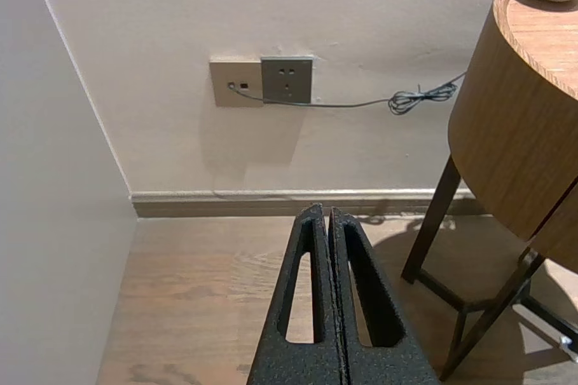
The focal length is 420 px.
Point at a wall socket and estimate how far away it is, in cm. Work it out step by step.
Pixel: (273, 79)
Edges: (213, 84), (311, 79)
Apparent span = sqrt((311 - 213)^2 + (84 - 79)^2) = 98 px
Actual span ≈ 18.9 cm
Depth = focal length * actual span / apparent span = 420 * 18.9 / 98 = 81.0 cm
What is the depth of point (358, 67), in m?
0.759
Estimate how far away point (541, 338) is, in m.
0.900
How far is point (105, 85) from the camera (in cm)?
79.7
